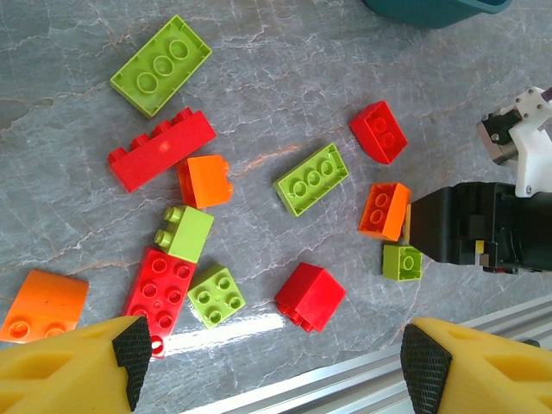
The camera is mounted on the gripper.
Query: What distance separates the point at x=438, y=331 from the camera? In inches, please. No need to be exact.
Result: 3 in
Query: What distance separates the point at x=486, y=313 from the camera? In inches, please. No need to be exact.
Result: 16 in
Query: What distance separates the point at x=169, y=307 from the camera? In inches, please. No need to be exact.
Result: 8 in
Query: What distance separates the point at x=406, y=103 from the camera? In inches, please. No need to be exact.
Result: 13 in
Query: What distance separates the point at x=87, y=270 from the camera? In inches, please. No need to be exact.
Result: 8 in
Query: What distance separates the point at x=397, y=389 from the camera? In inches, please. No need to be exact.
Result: 13 in
